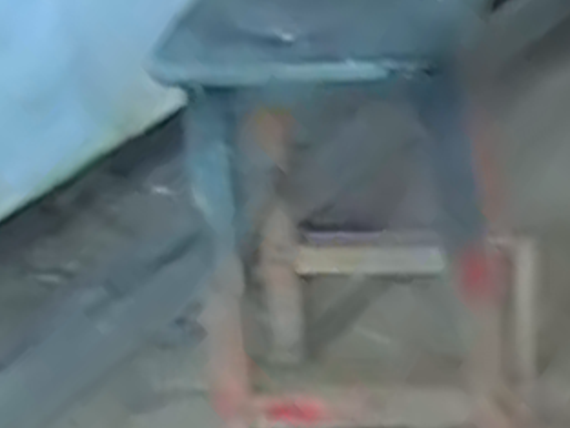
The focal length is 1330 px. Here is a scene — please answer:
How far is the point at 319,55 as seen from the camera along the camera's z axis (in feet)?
3.853

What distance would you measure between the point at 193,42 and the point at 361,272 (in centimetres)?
54.0

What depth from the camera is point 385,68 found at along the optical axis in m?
1.196

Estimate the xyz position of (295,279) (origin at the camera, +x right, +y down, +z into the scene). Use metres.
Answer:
(0.013, 0.076, 1.545)

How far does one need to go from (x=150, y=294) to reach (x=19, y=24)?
0.395 m

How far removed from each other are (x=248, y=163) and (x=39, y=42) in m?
0.238

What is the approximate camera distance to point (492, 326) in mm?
1337

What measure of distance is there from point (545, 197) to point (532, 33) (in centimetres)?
24.2

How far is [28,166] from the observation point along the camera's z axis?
136.4cm

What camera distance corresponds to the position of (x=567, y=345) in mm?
1608

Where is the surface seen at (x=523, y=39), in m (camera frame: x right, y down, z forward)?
(0.317, -0.233, 1.762)

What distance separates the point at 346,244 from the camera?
157.0 cm

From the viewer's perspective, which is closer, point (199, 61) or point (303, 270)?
point (199, 61)

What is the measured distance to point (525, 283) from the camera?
1.441 meters

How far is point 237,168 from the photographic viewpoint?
1273mm

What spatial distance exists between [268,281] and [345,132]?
0.704 ft

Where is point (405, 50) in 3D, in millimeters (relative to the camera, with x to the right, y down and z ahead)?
(108, -147, 1198)

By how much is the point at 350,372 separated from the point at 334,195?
21.4cm

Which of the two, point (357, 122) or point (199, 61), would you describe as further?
point (357, 122)

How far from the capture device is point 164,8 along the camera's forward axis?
146.3 cm
